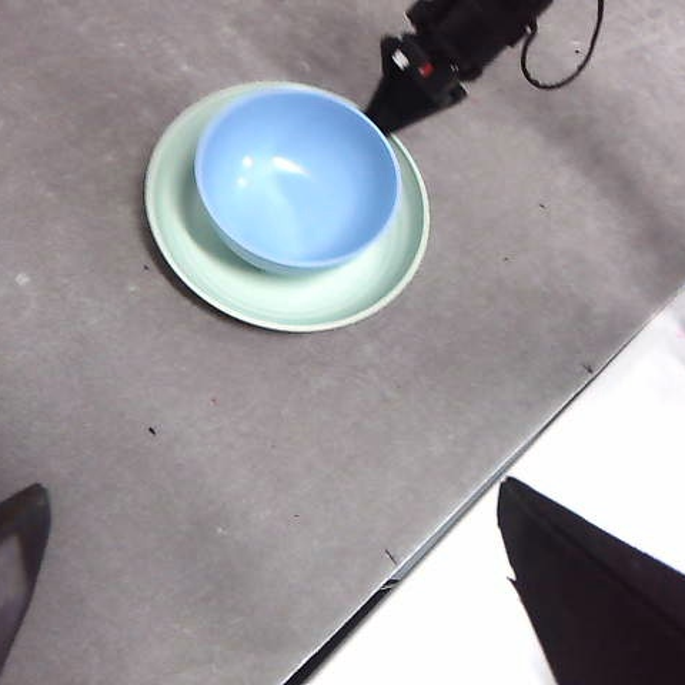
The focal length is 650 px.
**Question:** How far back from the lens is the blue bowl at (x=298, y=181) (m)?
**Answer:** 0.50 m, roughly.

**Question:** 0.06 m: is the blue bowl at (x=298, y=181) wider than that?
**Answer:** yes

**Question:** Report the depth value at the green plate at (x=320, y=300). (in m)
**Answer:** Estimated at 0.45 m.

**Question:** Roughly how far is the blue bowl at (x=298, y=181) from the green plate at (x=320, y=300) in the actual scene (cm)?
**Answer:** Roughly 11 cm in a straight line.

